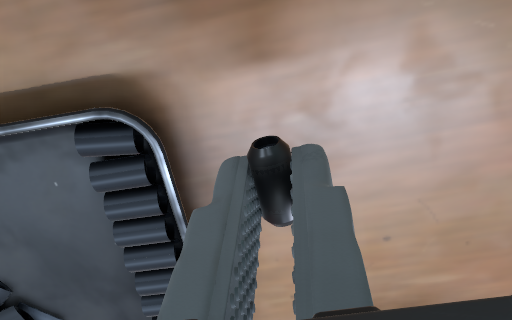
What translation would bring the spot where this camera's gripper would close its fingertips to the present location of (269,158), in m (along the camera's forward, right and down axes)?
(-0.017, -0.003, -0.006)

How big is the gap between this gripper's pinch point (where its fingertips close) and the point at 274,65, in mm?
77

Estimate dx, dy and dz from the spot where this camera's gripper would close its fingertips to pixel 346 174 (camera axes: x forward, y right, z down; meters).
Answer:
(0.082, 0.040, 0.002)

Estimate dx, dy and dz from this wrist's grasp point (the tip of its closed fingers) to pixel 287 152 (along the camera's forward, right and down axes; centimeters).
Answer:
(-1.4, 0.3, -0.8)

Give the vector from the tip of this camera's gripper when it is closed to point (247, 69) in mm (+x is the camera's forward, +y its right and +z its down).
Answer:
(60, -11, -48)

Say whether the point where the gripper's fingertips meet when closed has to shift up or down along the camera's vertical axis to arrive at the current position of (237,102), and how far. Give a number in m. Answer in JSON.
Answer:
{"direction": "up", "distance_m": 0.033}

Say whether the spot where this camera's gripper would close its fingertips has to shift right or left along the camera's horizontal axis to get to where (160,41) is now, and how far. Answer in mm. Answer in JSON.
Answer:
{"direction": "left", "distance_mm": 51}

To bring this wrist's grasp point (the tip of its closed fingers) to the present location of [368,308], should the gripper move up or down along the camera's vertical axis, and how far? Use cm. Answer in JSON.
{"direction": "down", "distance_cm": 2.0}

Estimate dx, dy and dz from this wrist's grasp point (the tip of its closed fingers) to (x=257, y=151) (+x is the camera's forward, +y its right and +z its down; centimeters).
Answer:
(-1.6, -0.6, -0.8)

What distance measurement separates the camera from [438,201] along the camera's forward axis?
0.24m

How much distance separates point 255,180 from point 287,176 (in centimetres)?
1.0

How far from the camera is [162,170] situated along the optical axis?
0.692 feet

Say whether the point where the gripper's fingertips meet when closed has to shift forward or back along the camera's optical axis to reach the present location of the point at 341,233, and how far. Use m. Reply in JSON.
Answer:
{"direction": "back", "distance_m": 0.052}

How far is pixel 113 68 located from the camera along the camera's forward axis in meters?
0.22

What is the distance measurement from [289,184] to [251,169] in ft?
0.04

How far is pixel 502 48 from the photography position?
0.661 feet

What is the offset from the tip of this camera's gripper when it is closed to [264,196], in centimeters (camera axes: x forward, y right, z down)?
(-1.0, -0.4, 0.6)

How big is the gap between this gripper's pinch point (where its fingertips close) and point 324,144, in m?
0.08

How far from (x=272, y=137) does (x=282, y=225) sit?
2.9 cm

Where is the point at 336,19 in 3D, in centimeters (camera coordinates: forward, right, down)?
(20.0, 3.6, -6.2)
